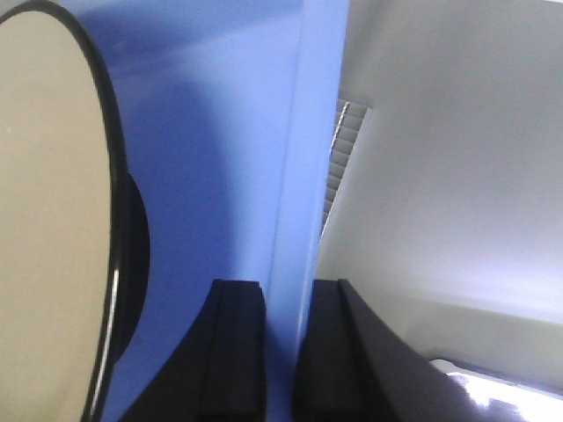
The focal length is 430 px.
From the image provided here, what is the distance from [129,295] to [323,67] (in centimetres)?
13.6

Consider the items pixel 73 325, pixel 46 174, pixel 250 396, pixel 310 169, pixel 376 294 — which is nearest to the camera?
pixel 250 396

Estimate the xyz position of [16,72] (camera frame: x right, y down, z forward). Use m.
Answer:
(-0.109, -0.052, 0.182)

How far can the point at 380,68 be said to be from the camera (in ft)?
3.94

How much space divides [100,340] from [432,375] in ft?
0.24

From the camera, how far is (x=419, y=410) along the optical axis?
6.2 centimetres

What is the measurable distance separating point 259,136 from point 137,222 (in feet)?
0.26

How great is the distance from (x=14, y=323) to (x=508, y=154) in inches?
40.60

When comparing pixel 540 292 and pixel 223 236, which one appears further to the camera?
pixel 540 292

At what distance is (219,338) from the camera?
0.272 ft

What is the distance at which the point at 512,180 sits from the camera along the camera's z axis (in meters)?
0.98

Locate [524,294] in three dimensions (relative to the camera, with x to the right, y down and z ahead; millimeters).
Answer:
(531, 213, 963)

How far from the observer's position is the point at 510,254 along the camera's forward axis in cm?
97.7

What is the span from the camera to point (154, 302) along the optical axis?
7.94 inches

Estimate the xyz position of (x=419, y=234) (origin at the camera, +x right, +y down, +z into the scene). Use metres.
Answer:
(0.347, 0.092, 1.104)

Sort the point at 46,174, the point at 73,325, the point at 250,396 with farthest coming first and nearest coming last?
the point at 46,174 > the point at 73,325 > the point at 250,396

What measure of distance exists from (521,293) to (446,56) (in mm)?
584

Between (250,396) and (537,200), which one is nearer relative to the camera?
(250,396)

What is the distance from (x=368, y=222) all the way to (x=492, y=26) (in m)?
0.56

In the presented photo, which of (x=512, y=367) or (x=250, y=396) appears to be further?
(x=512, y=367)

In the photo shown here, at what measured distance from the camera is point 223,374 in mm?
73

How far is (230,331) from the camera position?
8.5 centimetres

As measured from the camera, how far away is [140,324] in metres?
0.20
